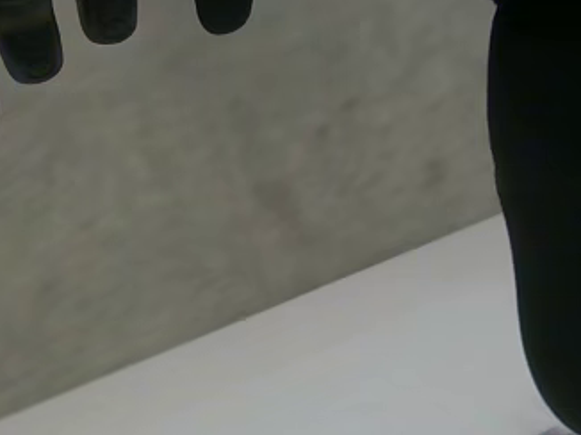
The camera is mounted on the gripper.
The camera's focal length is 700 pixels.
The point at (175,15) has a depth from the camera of 26.3 in.
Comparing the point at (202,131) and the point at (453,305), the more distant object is the point at (202,131).
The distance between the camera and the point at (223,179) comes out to 27.3 in.
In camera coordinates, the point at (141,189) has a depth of 26.1 in.
